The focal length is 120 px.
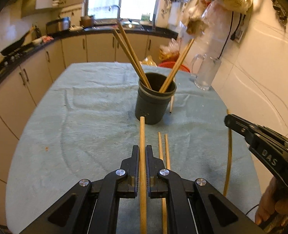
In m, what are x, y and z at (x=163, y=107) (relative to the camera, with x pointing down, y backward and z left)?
(-0.021, -0.262, -0.042)

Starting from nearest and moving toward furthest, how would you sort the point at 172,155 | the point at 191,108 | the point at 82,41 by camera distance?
the point at 172,155 → the point at 191,108 → the point at 82,41

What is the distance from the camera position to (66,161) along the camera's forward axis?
19.4 cm

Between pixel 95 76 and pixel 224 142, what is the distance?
1.636ft

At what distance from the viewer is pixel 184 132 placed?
29.6 cm

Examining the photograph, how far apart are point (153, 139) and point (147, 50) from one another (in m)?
1.317

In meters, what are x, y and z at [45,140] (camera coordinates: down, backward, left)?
(0.055, -0.209, 0.237)

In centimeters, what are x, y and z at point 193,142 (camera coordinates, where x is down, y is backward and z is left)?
(6.5, -27.9, -12.7)

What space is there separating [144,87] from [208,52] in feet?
2.438

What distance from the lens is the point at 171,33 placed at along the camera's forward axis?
1.256m

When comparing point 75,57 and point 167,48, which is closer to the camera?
point 167,48

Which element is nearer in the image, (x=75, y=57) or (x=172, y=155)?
(x=172, y=155)

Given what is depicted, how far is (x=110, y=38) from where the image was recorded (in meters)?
1.113

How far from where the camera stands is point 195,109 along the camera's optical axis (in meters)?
0.369

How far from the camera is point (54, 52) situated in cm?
92.0

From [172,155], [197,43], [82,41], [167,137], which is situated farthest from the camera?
[82,41]

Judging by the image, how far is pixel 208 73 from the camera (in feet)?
1.396

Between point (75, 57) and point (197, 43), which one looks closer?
point (197, 43)

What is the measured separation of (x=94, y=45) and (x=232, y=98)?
4.774ft

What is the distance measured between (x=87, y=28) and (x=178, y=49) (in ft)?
3.892

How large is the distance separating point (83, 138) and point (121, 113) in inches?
4.59

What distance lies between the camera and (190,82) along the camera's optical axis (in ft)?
1.622

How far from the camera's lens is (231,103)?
504mm
